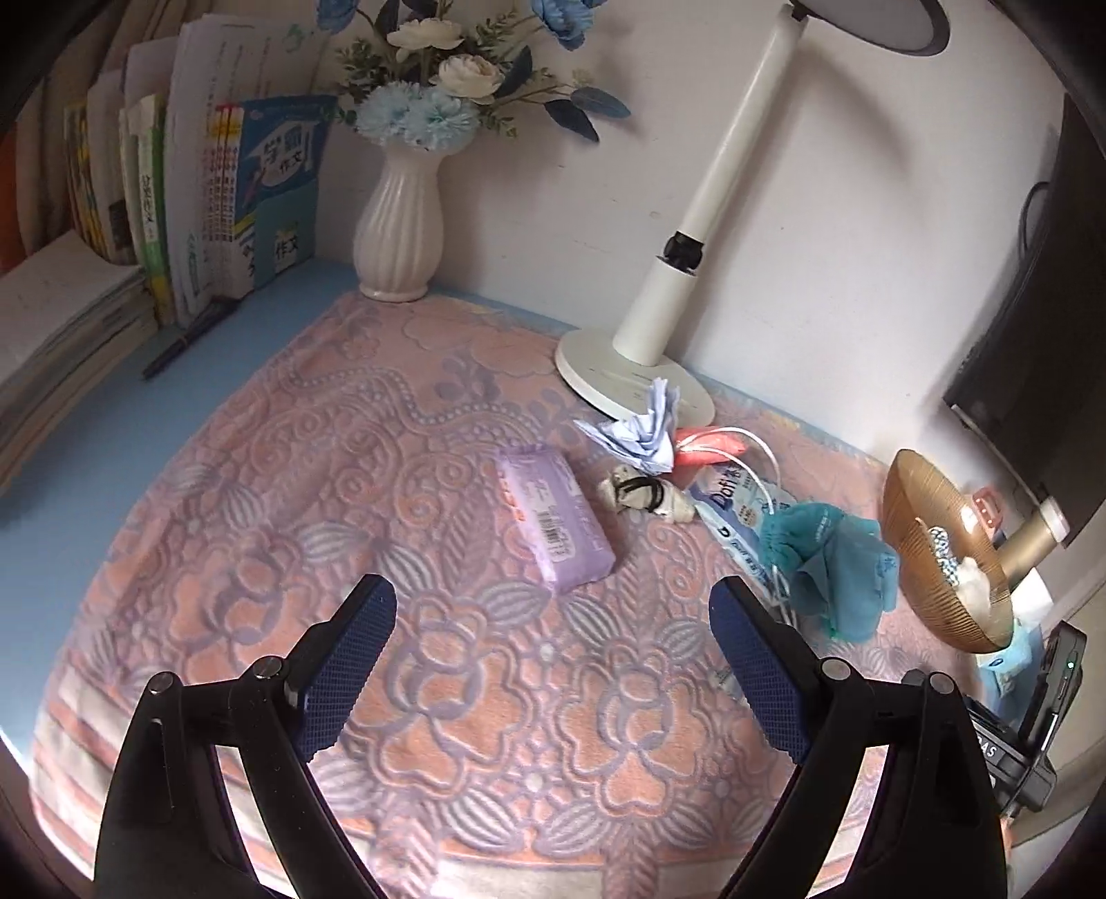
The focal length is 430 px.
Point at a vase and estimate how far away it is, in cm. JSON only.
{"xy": [399, 222], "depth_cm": 32.2}
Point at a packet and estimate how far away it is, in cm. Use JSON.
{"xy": [556, 526], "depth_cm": 21.9}
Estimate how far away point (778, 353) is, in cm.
43.8
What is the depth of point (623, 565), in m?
0.241
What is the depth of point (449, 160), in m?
0.340
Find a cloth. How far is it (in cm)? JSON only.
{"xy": [228, 526], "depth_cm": 17.1}
